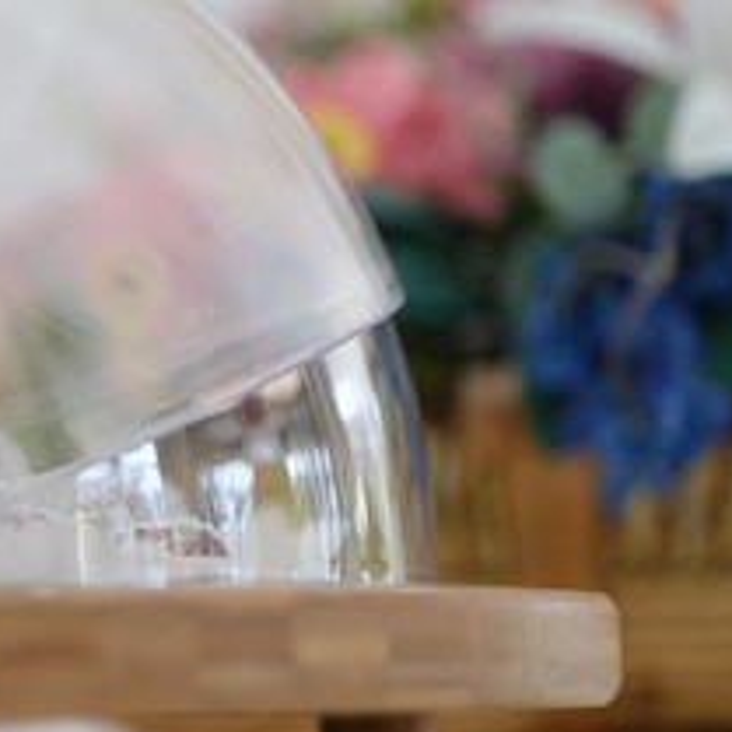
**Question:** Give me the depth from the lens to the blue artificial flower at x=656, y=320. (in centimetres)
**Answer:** Depth: 151.8cm.

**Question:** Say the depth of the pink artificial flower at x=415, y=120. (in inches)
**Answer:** Roughly 62.5in from the viewpoint.

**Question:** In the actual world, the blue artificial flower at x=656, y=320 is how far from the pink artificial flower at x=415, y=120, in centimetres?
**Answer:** Somewhere around 12.5cm.

